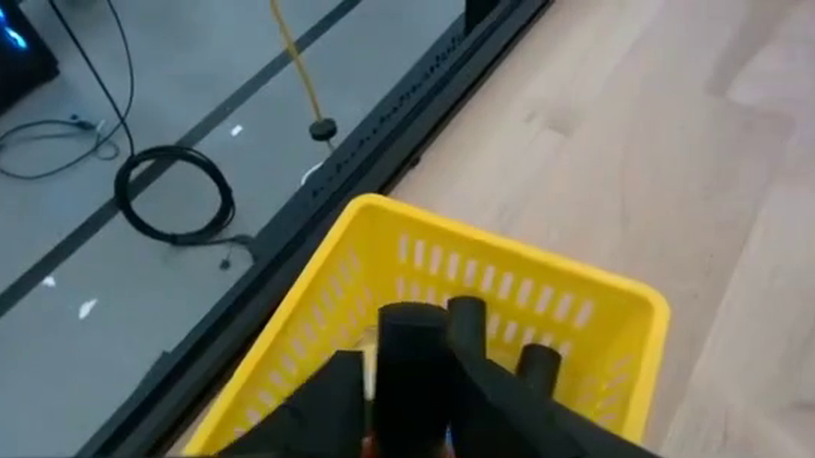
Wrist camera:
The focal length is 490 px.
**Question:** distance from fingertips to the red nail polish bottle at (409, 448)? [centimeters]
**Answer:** 2.1

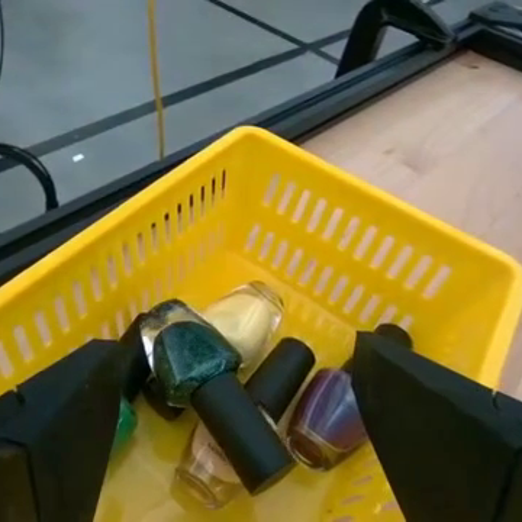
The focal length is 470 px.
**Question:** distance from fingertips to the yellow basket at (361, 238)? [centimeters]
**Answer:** 8.8

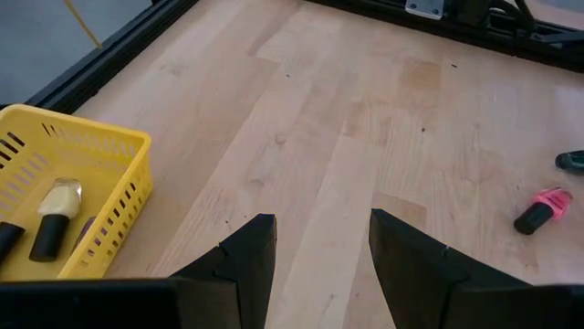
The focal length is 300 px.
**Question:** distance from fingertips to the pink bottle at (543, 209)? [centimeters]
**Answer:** 24.6

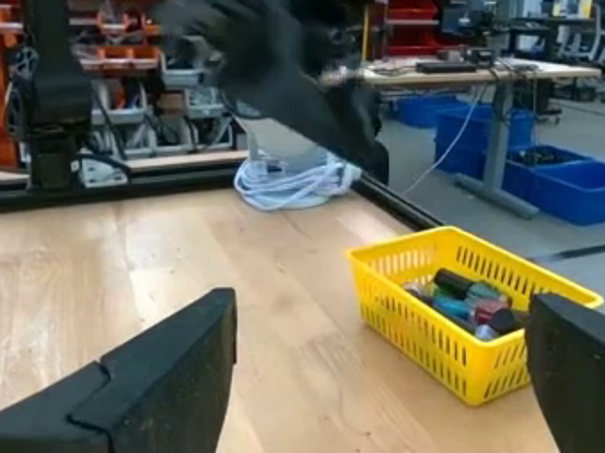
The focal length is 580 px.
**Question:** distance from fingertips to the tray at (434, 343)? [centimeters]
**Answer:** 27.6

